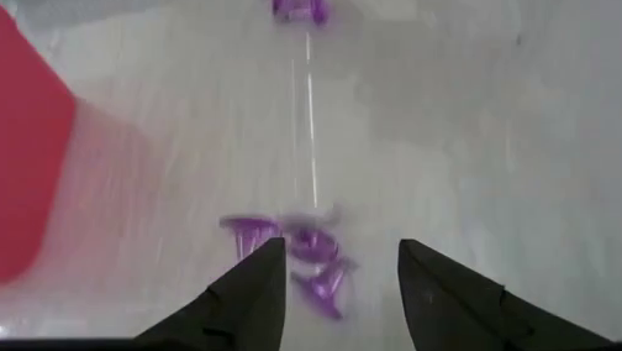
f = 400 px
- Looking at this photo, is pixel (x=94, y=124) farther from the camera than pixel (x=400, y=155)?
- Yep
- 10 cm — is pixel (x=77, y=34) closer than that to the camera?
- Nope
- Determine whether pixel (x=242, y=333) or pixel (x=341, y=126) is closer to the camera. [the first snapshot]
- Pixel (x=242, y=333)
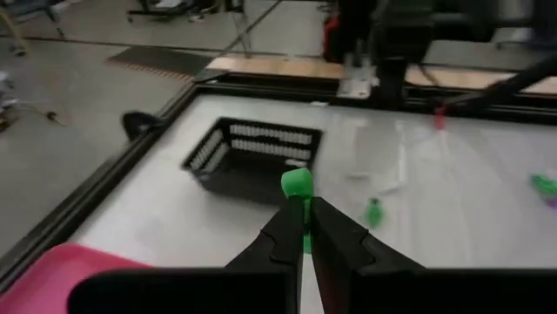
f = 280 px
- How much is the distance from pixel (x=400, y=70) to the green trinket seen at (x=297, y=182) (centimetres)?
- 41.9 cm
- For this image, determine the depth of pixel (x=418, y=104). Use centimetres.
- 47.6 cm
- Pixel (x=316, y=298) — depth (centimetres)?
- 26.7 cm
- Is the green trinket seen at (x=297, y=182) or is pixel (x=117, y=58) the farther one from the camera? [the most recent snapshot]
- Pixel (x=117, y=58)
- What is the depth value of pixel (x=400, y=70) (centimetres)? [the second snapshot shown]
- 45.1 cm
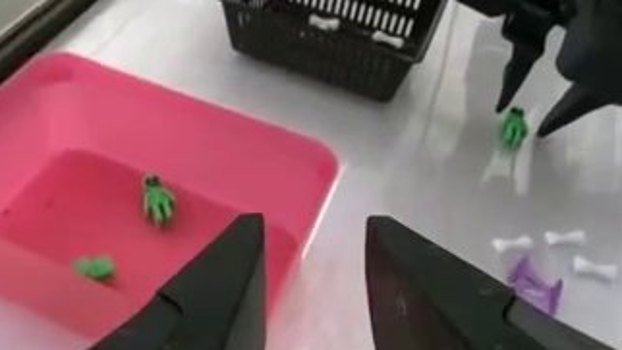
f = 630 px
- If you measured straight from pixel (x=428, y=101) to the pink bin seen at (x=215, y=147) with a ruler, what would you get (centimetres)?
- 19.1 cm
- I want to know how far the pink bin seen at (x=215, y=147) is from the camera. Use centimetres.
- 35.2 cm
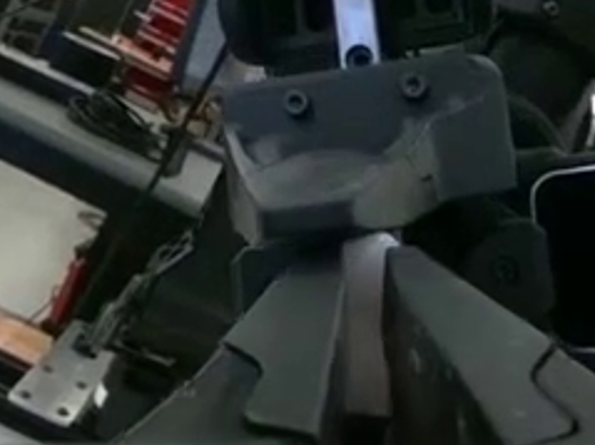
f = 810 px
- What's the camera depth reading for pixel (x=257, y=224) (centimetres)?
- 10.7 cm
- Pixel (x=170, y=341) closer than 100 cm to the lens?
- Yep
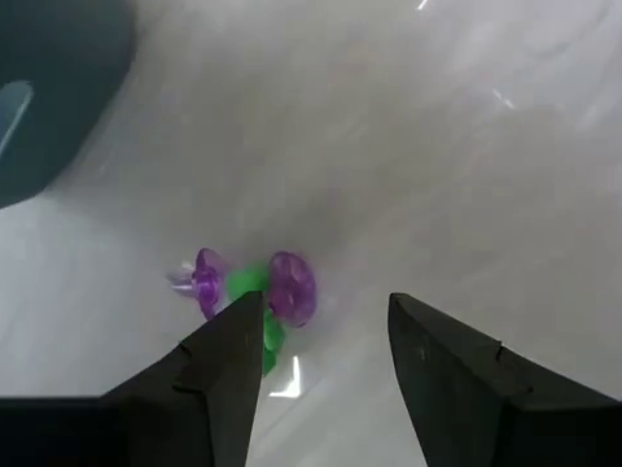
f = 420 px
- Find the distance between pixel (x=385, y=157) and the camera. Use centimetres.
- 12.0 cm
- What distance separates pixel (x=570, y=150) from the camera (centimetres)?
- 11.0 cm
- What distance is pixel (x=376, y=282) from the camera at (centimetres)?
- 12.7 cm
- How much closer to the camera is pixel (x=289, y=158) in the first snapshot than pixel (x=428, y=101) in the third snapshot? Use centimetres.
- 29.9 cm
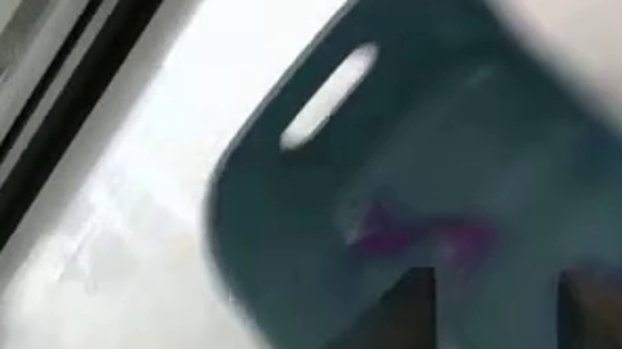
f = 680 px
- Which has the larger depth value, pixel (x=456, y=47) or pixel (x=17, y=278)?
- Pixel (x=17, y=278)
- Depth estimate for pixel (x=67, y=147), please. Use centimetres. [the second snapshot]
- 187.5 cm
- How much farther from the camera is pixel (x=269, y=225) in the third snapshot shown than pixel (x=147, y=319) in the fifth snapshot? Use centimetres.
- 22.3 cm
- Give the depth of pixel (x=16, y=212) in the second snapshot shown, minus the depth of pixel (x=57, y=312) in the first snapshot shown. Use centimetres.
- 131.9 cm
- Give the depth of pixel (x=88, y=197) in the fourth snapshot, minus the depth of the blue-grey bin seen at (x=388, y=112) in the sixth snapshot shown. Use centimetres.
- 72.4 cm
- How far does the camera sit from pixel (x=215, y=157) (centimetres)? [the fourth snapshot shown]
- 115.0 cm
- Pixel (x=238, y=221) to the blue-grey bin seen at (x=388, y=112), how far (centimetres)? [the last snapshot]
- 5.7 cm
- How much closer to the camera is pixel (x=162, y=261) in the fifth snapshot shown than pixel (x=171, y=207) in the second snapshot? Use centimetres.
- 21.8 cm
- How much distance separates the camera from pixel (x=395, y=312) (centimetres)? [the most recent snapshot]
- 8.7 cm
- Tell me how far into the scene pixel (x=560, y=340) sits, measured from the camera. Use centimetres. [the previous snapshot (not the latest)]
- 12.0 cm
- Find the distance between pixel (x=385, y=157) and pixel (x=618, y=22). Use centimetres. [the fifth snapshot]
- 6.1 cm
